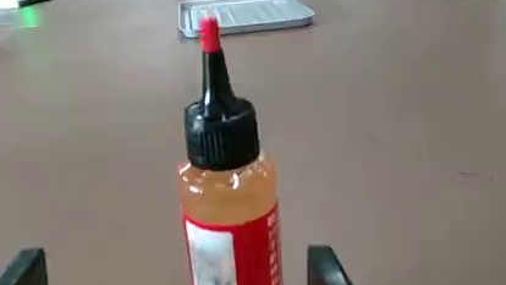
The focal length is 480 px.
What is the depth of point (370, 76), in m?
0.456
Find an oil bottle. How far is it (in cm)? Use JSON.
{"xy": [230, 230], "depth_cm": 14.0}
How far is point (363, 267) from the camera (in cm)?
21.7
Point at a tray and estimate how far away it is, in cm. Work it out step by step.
Location: (245, 12)
Edges: (178, 21), (306, 6)
Span in the image = √((306 − 178)² + (21 − 6)²) = 129 px
True span ≈ 20.4 cm
Depth = focal length × true span ÷ span in the image = 480 × 20.4 ÷ 129 = 75.9 cm
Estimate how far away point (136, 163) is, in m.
0.337
